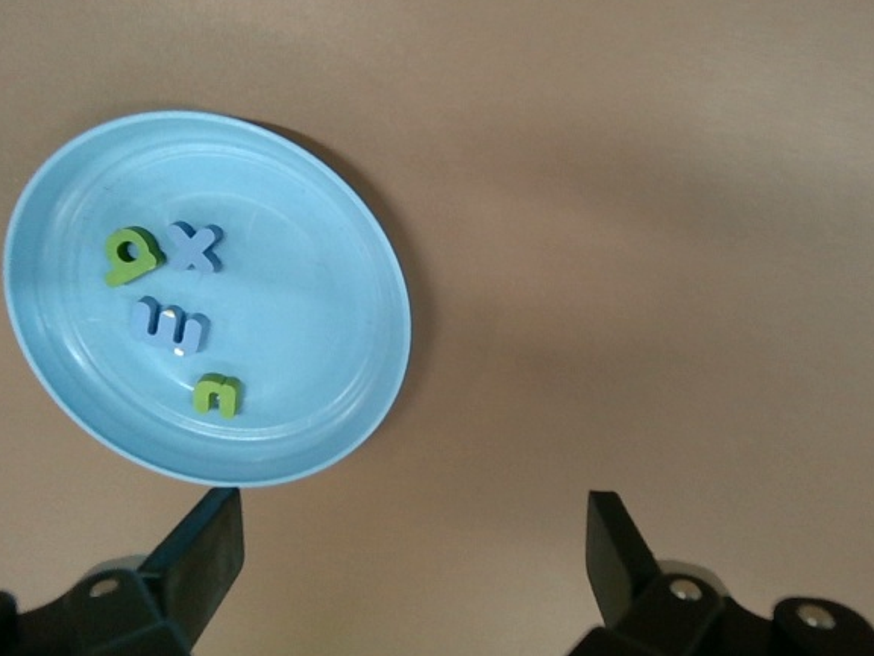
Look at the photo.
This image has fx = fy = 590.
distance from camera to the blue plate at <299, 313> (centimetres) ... 31.0
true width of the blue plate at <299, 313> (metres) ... 0.197
